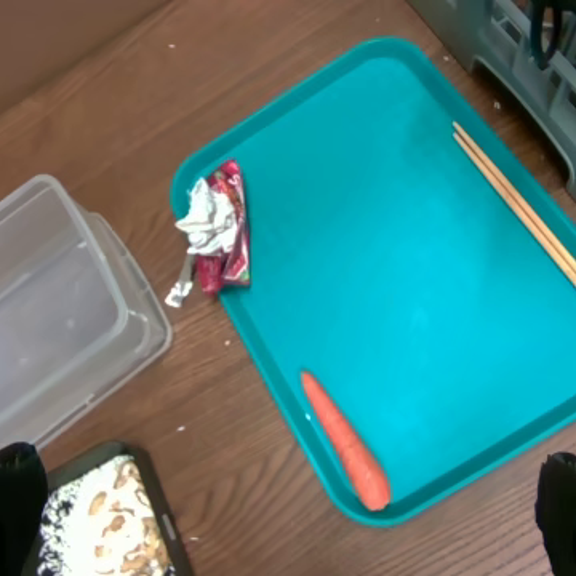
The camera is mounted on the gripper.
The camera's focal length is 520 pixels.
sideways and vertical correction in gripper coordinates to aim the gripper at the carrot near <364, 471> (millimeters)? Shift 58 mm right and 247 mm down.
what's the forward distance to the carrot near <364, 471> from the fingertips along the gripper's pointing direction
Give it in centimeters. About 24 cm, forward only.
